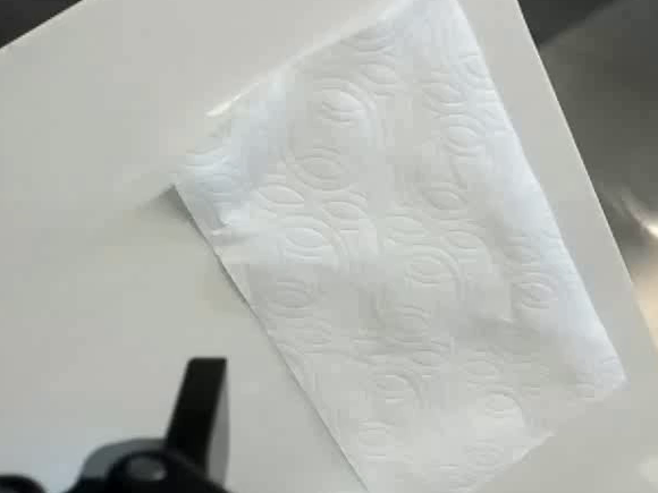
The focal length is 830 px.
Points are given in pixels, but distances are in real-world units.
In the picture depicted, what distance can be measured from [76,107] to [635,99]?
945 mm

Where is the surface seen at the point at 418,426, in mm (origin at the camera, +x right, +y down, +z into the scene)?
(54, 111, 504)

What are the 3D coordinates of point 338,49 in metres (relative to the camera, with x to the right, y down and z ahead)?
(0.005, -0.103, 0.448)

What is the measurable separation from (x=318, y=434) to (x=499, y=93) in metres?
0.222

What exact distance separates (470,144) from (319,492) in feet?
0.734

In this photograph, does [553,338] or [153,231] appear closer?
[153,231]

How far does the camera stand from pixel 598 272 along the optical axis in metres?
0.519

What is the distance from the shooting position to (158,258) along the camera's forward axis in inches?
17.38

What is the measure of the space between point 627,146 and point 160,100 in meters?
0.910

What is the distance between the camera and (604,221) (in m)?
0.512

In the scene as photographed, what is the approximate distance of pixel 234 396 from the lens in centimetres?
46.7

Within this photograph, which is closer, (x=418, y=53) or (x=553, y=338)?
(x=418, y=53)

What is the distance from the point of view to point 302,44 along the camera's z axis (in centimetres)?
44.3

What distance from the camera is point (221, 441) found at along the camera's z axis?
5.46 inches

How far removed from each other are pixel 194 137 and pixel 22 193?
0.092 meters

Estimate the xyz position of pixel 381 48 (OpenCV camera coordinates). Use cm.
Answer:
(2.8, -10.5, 45.4)

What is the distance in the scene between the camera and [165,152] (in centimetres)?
43.3

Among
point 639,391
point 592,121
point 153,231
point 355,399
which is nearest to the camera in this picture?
point 153,231

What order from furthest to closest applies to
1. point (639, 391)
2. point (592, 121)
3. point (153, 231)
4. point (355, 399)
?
point (592, 121) → point (639, 391) → point (355, 399) → point (153, 231)

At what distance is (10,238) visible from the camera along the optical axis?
419 mm

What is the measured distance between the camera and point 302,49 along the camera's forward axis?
44.3 centimetres

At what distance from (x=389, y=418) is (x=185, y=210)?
0.177 meters
